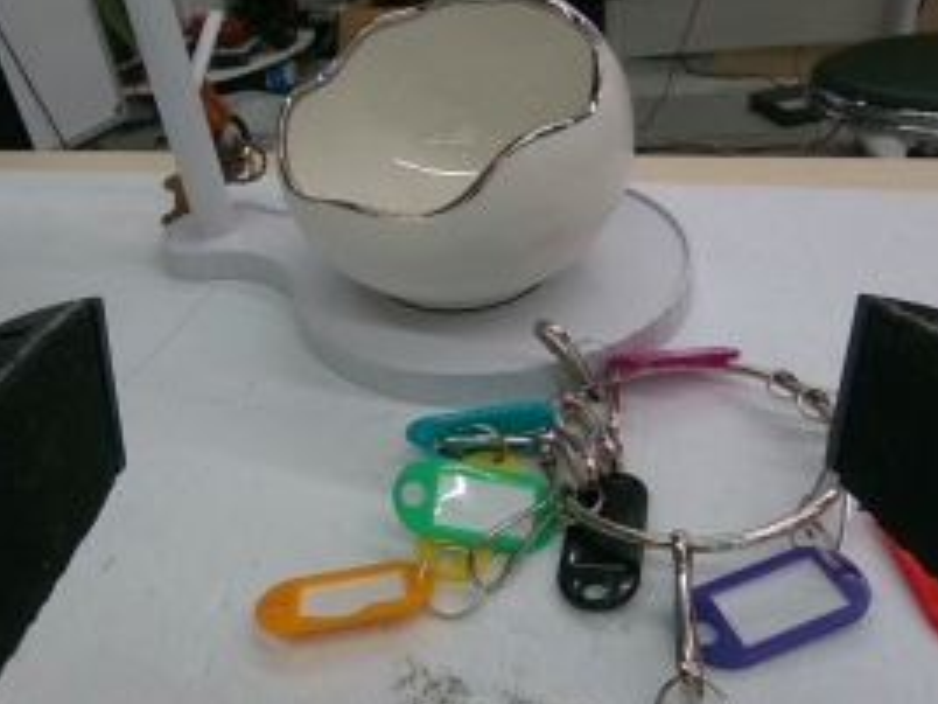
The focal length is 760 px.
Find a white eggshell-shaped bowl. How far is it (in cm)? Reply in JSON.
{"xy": [456, 134], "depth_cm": 33.5}
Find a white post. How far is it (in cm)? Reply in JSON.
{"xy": [197, 145], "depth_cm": 36.2}
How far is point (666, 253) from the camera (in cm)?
31.2
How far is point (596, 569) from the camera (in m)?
0.201
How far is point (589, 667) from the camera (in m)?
0.183
